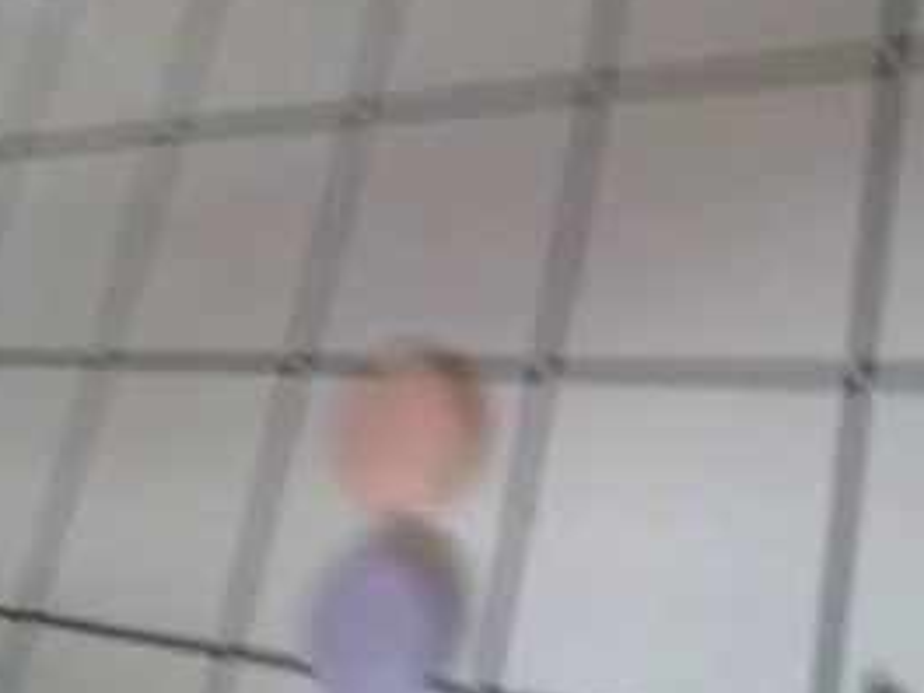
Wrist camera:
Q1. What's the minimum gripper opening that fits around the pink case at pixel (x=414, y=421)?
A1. 4.8 cm

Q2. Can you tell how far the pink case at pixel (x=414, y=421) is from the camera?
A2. 42.9 cm

